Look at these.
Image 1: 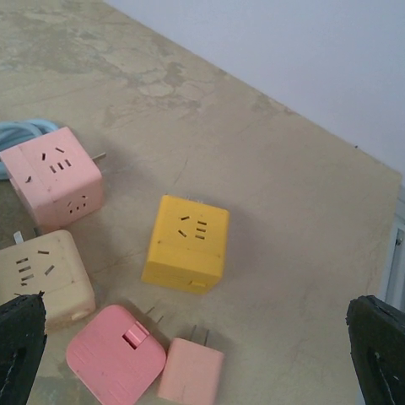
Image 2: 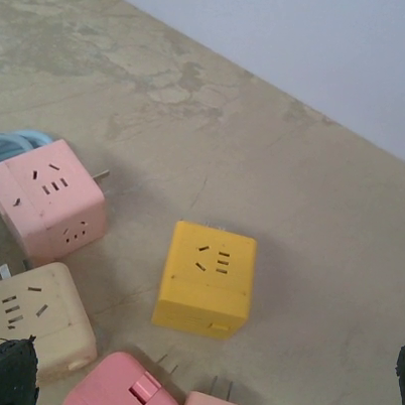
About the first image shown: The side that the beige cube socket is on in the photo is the left.
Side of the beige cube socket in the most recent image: left.
